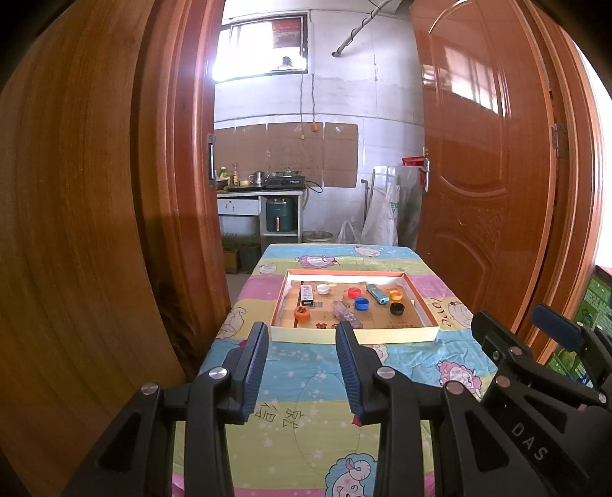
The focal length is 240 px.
distance from camera to the spot at pixel column 314, row 327 = 42.1 cm
front-most of the spot at pixel column 375, row 278, the spot at pixel column 259, row 106 = the spot at pixel column 375, row 278
the spot at pixel column 339, row 416 z distance from camera = 25.3 cm
the spot at pixel column 445, row 157 z-depth = 86.2 cm
the spot at pixel column 125, row 395 distance to camera = 17.2 cm
depth reading for the spot at pixel column 312, row 96 = 187.7 cm
